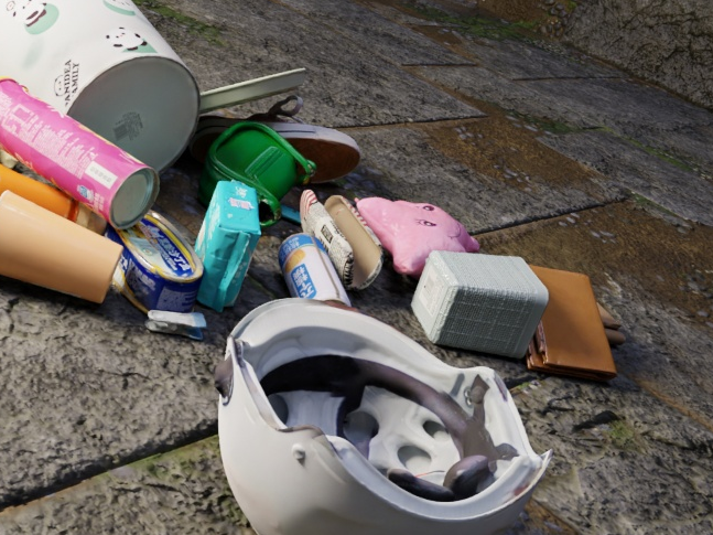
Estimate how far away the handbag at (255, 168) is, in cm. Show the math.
Opposite edges: (267, 126), (206, 204)
Actual size ≈ 12.2 cm
Size in the image = √((267 − 206)² + (204 − 126)²) = 99 px
Focal length ≈ 1010 px
Depth = focal length × actual size ÷ size in the image = 1010 × 12.2 ÷ 99 = 124.5 cm
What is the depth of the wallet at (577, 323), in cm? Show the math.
Opposite edges: (571, 271), (571, 376)
Actual size ≈ 11.8 cm
Size in the image = 376 − 271 = 105 px
Depth = focal length × actual size ÷ size in the image = 1010 × 11.8 ÷ 105 = 113.5 cm
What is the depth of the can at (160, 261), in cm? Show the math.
Opposite edges: (152, 210), (152, 310)
Actual size ≈ 10.0 cm
Size in the image = 310 − 210 = 100 px
Depth = focal length × actual size ÷ size in the image = 1010 × 10.0 ÷ 100 = 101.0 cm
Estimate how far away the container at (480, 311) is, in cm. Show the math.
Opposite edges: (411, 302), (548, 302)
Actual size ≈ 15.0 cm
Size in the image = 548 − 411 = 137 px
Depth = focal length × actual size ÷ size in the image = 1010 × 15.0 ÷ 137 = 110.6 cm
